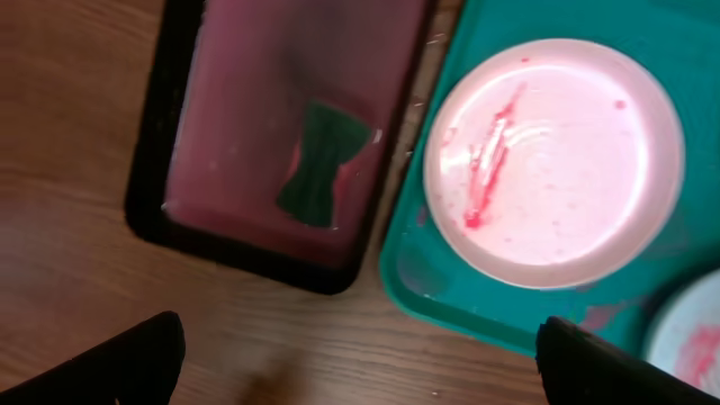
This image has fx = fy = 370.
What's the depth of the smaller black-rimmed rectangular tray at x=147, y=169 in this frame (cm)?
28.4 cm, roughly.
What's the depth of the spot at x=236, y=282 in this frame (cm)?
31.9 cm, roughly.
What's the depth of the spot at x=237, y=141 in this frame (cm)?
30.1 cm, roughly.
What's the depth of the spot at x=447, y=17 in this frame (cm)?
28.3 cm, roughly.
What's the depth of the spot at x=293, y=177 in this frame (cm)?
30.2 cm, roughly.
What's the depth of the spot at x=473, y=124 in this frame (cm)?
28.9 cm, roughly.
